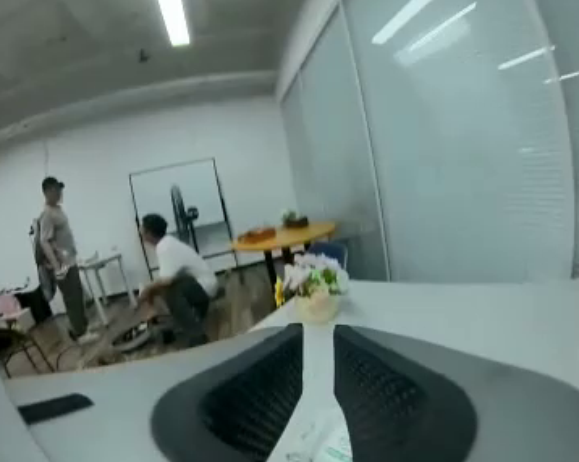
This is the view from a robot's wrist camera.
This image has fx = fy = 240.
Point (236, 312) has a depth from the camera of two hundred sixty-eight centimetres.
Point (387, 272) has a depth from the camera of one hundred sixty-seven centimetres.
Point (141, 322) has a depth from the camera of two hundred thirty-five centimetres.
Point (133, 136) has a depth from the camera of three hundred thirty-seven centimetres.
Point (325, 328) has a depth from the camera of sixty-seven centimetres.
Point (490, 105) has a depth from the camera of sixty-three centimetres.
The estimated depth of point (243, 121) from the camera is three hundred sixty-one centimetres.
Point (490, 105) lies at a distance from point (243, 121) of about three hundred fifty-four centimetres.
